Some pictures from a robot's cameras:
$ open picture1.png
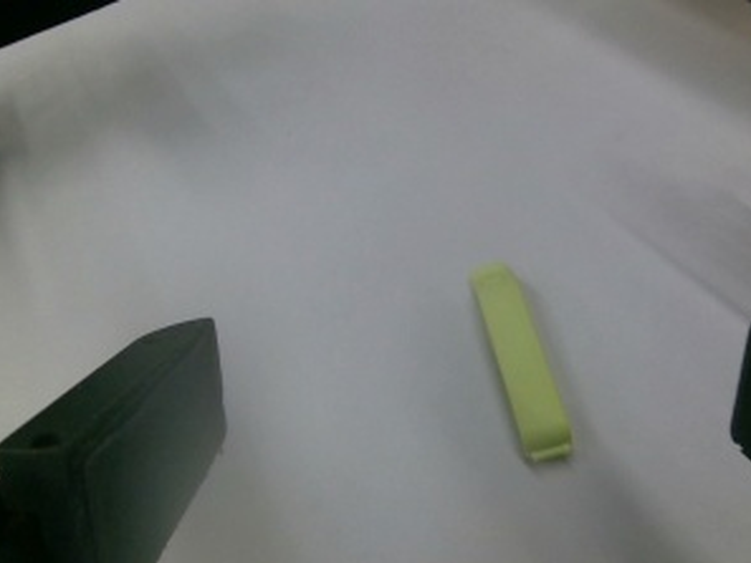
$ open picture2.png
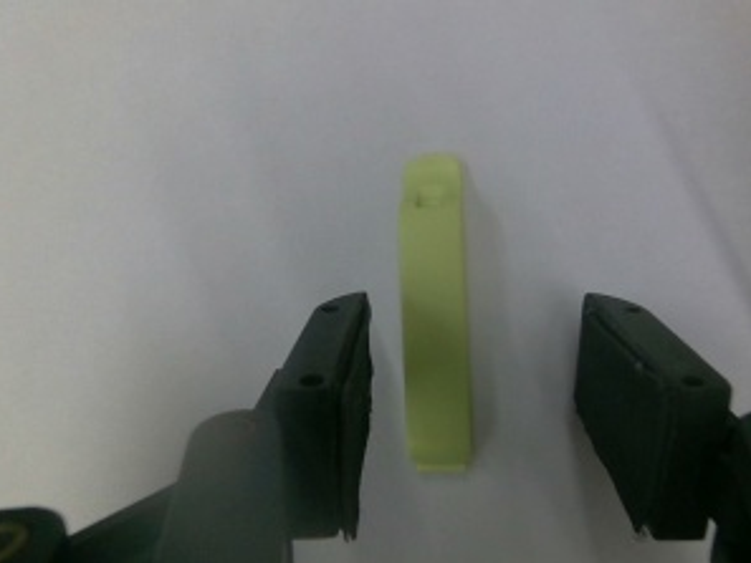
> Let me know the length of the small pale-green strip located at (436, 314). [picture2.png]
6.8 cm
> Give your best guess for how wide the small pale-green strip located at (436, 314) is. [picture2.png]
1.3 cm
